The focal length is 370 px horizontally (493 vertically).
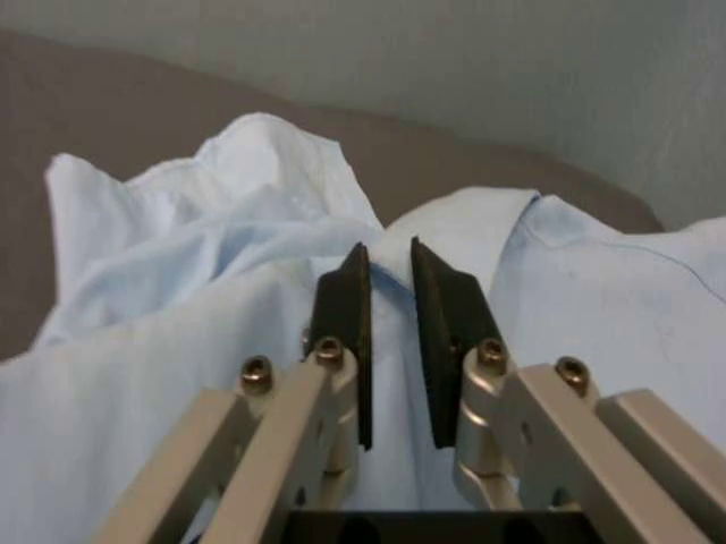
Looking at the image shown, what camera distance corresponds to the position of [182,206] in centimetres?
23.8

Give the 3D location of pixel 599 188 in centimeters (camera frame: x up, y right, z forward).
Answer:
(8.3, 30.7, 46.7)

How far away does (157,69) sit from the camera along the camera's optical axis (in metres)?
0.390

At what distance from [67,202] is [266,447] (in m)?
0.224

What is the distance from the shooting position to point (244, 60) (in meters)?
0.426

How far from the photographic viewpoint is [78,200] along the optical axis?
0.713 ft

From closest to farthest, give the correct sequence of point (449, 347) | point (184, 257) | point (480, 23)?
point (449, 347) → point (184, 257) → point (480, 23)

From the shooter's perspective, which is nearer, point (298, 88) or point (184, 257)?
point (184, 257)

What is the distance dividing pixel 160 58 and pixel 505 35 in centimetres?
39.5

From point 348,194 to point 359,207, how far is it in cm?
1.6

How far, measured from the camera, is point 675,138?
1.441 feet

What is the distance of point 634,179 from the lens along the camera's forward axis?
0.481 m

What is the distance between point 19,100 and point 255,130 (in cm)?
20.4

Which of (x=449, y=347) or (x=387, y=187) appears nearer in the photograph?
(x=449, y=347)

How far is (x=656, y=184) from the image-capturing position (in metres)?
0.461

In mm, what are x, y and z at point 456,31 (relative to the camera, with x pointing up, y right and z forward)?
(205, 109, 411)

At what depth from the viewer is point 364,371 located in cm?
9.4
